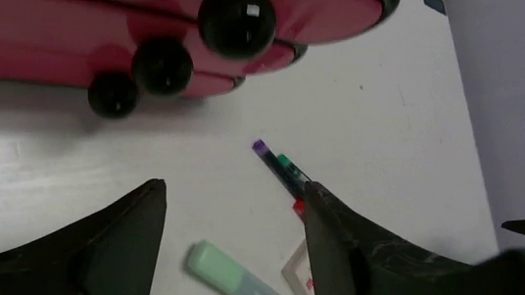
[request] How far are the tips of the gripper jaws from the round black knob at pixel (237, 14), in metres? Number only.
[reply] 0.066
